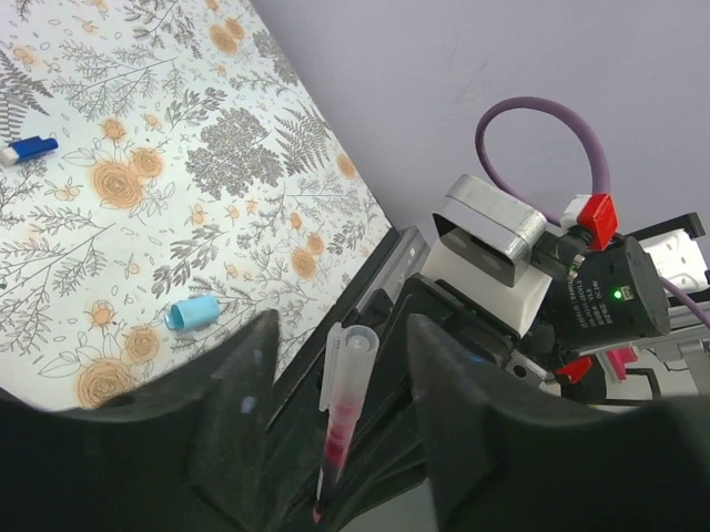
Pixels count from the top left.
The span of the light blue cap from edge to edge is 2.4 cm.
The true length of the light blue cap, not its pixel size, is 4.5 cm.
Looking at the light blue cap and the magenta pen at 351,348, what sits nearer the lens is the magenta pen.
